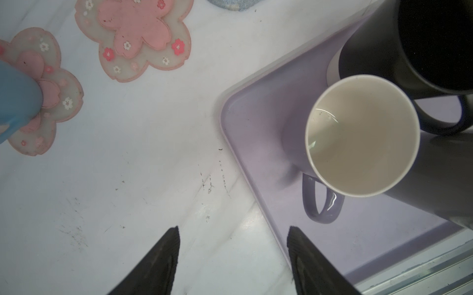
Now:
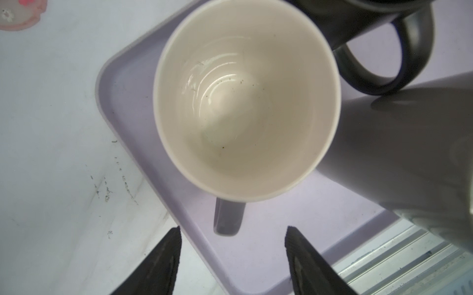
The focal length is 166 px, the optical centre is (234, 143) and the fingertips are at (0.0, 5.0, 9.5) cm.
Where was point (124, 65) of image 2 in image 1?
[236, 96]
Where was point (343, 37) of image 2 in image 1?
[414, 97]
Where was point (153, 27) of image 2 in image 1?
[259, 72]
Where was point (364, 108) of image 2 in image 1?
[425, 142]
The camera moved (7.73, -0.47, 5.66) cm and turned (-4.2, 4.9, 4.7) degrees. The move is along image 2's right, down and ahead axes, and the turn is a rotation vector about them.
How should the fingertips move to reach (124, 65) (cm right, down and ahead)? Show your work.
Same point in image 1: (236, 96)
Lens distortion: small
Corrected for the turn = (236, 96) rotated by (4.2, -4.9, -4.7) degrees = (217, 83)
Shift in x = 217 - 124 = 93 px
Pixels from centre = 217 - 234 = -17 px
Depth = (focal length × move right - pixels from centre × move ahead) / shift = (166 × 7.73 - (-17) × 5.66) / 93 = (1283.18 - (-96.22)) / 93 = 1379.4 / 93 = 14.8 cm
Right of the camera ≈ -9.8 cm
Down from the camera ≈ -6.5 cm
Offset = (right, down, depth) - fingertips = (-9.8, -6.5, 14.8) - (0.0, 5.0, 9.5) = (-9.8, -11.5, 5.3) cm
If I closed now, would that point be between the fingertips? no
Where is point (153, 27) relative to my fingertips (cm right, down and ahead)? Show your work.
Same point in image 1: (259, 72)
Lens distortion: small
Corrected for the turn = (259, 72) rotated by (4.2, -4.9, -4.7) degrees = (239, 56)
Shift in x = 239 - 153 = 86 px
Pixels from centre = 239 - 234 = 5 px
Depth = (focal length × move right - pixels from centre × move ahead) / shift = (166 × 7.73 - 5 × 5.66) / 86 = (1283.18 - 28.3) / 86 = 1254.88 / 86 = 14.6 cm
Right of the camera ≈ -7.1 cm
Down from the camera ≈ -9.6 cm
Offset = (right, down, depth) - fingertips = (-7.1, -9.6, 14.6) - (0.0, 5.0, 9.5) = (-7.1, -14.6, 5.1) cm
If I closed now, would that point be between the fingertips? no
